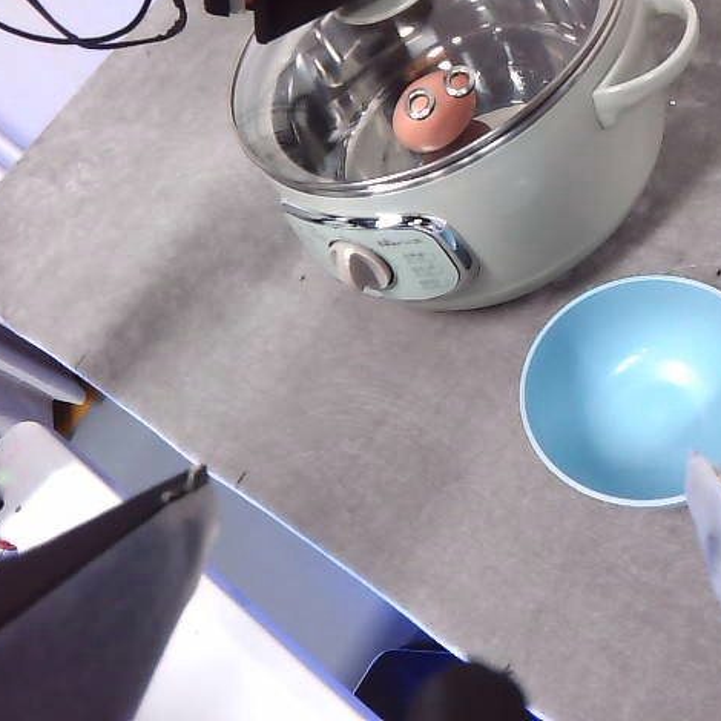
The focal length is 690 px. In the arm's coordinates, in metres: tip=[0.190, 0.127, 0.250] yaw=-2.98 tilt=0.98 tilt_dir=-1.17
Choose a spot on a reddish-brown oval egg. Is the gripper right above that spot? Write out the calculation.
Reddish-brown oval egg: pixel (431, 118)
Going straight down, the gripper lands at: (623, 669)
Error right in the picture ~ -0.070 m
Error up in the picture ~ 0.304 m
Picture right, in the arm's axes = (cos(yaw), sin(yaw)) = (cos(-2.98), sin(-2.98)) = (-0.987, -0.161)
Picture up, in the arm's axes = (-sin(yaw), cos(yaw)) = (0.161, -0.987)
Move = error right * picture right + error up * picture up = -0.070 * (-0.987, -0.161) + 0.304 * (0.161, -0.987) = (0.118, -0.289) m
Target = tip + move = (0.190, 0.127) + (0.118, -0.289) = (0.308, -0.162) m
Distance to move = sqrt(0.118**2 + (-0.289)**2) = 0.312 m
Lined up (within 0.02 m)? 0.312 >= 0.02, so no
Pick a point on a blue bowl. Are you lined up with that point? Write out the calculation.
Blue bowl: pixel (652, 368)
Going straight down, the gripper lands at: (623, 669)
Error right in the picture ~ 0.036 m
Error up in the picture ~ 0.146 m
Picture right, in the arm's axes = (cos(yaw), sin(yaw)) = (cos(-2.98), sin(-2.98)) = (-0.987, -0.161)
Picture up, in the arm's axes = (-sin(yaw), cos(yaw)) = (0.161, -0.987)
Move = error right * picture right + error up * picture up = 0.036 * (-0.987, -0.161) + 0.146 * (0.161, -0.987) = (-0.012, -0.150) m
Target = tip + move = (0.190, 0.127) + (-0.012, -0.150) = (0.178, -0.023) m
Distance to move = sqrt((-0.012)**2 + (-0.150)**2) = 0.150 m
Lined up (within 0.02 m)? 0.150 >= 0.02, so no
